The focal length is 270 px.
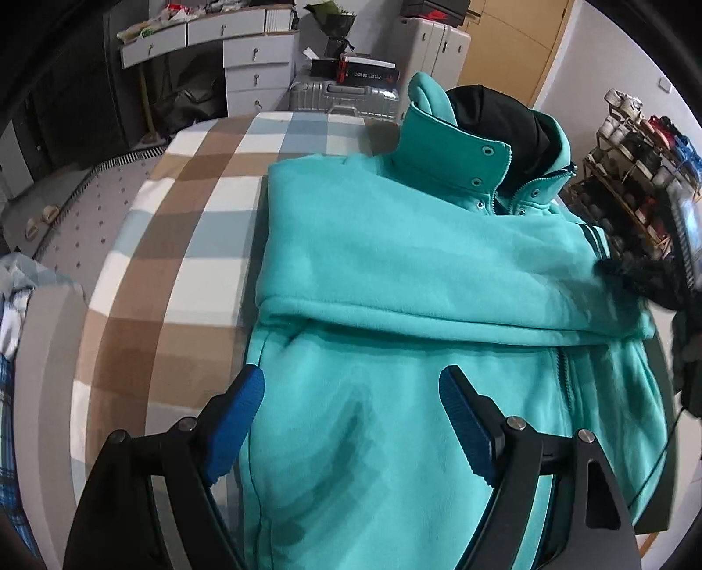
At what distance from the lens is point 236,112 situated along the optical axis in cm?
104.3

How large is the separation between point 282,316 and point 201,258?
3.80 inches

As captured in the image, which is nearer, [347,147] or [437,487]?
[437,487]

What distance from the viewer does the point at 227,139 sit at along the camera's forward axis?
300 mm

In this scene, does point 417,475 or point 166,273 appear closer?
point 417,475

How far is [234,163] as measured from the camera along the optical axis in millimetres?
268

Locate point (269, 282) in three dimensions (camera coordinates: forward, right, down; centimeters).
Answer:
(15.9, -5.0, -1.0)

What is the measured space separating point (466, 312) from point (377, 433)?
3.81 inches

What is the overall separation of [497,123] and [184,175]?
36.6cm

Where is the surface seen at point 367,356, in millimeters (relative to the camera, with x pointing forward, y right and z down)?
(169, 11, 37)

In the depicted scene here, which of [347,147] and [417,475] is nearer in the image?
[417,475]

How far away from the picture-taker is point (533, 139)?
0.23 metres

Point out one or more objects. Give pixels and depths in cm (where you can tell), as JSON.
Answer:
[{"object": "checked table", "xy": [175, 245], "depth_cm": 19.5}, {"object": "shoe rack", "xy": [632, 158]}, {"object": "black-lined collar", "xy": [496, 114], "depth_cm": 22.0}, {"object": "teal fleece jacket", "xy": [420, 272]}, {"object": "checked blue cloth", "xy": [6, 453]}, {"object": "silver suitcase", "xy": [346, 94], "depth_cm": 86.1}]

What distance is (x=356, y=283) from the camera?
16.5 centimetres

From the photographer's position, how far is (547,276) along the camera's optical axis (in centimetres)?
19.5

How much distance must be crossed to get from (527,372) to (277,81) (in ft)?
4.67

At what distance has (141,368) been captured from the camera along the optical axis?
0.14 m

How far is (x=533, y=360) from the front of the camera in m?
0.19
